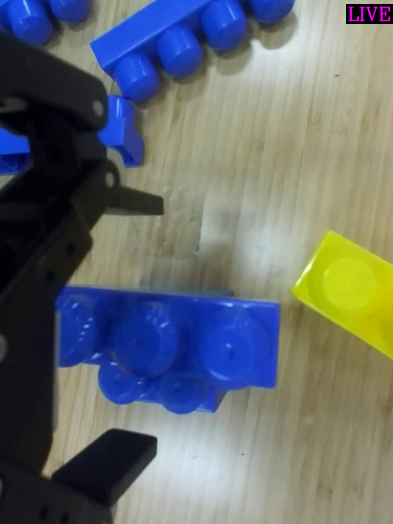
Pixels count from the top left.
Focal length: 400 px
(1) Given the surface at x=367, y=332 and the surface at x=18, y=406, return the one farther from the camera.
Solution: surface at x=367, y=332
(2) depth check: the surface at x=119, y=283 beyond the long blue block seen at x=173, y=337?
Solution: Yep.
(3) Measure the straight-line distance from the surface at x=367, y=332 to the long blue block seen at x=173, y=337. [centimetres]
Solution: 7.5
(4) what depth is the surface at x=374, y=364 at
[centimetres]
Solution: 22.9
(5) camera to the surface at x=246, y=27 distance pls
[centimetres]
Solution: 24.4
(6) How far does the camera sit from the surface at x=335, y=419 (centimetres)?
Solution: 23.2
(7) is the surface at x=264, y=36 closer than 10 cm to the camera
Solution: Nope.
